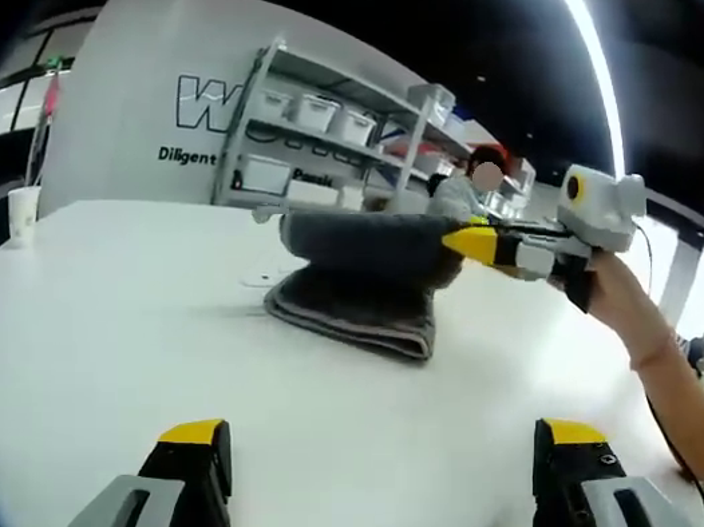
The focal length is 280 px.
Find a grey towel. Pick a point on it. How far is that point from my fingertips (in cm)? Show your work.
Where the fingertips would meet: pixel (373, 408), depth ≈ 12.4 cm
Grey towel: pixel (364, 292), depth ≈ 29.5 cm
Forward = object depth - fingertip depth = 29.5 - 12.4 = 17.1 cm
Right of the fingertips ≈ -1.3 cm
Down from the fingertips ≈ -5.8 cm
Total distance = √(forward² + right² + down²) = √(17.1² + (-1.3)² + (-5.8)²) = 18.1 cm
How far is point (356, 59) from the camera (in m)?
2.15
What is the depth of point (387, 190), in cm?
308.8
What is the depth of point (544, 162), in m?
4.38
